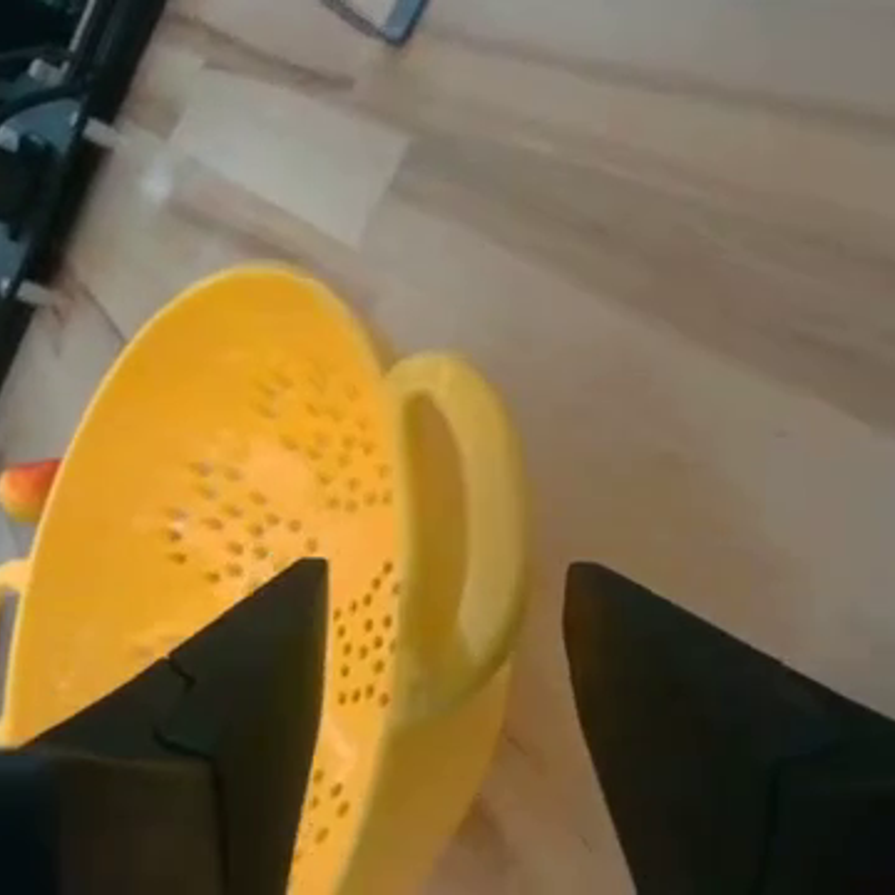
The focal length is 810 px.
The remaining forward travel before the fingers are even with the yellow colander is 11.5 cm.
The arm's lateral step to align the jaws with the yellow colander is 4.5 cm to the left.
